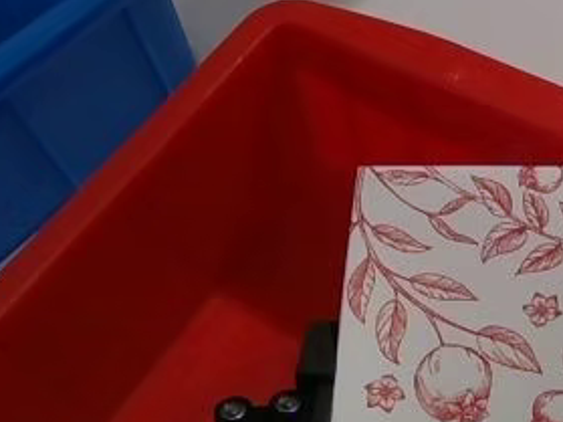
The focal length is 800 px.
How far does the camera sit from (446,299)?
0.153 m

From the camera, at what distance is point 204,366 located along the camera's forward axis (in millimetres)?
256

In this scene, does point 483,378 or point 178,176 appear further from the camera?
point 178,176

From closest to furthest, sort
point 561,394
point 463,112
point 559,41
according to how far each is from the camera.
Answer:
point 561,394
point 463,112
point 559,41

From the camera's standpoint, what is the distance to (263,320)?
0.260 meters

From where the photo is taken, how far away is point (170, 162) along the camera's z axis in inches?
8.76

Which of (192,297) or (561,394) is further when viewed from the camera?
(192,297)

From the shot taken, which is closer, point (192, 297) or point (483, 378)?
point (483, 378)

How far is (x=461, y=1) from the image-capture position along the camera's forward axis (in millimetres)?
330

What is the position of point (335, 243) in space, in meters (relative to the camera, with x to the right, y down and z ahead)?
(0.019, 0.010, 0.265)

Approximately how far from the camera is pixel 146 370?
25.1 centimetres

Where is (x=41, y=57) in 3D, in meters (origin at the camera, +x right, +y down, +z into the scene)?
(-0.069, -0.045, 0.244)

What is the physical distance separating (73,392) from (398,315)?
11.0 cm

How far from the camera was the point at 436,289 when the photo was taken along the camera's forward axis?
0.155 meters

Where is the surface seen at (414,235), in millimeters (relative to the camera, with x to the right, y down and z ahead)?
(27, 5, 160)

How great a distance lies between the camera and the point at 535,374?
0.145 meters

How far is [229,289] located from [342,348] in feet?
0.366

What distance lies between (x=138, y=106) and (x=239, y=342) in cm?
9.0

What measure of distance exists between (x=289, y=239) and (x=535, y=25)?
0.465 ft

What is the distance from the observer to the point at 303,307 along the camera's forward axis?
0.259 m

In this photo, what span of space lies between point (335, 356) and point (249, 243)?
11.1 centimetres

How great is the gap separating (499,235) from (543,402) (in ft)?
0.110

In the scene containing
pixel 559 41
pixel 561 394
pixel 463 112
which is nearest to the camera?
pixel 561 394
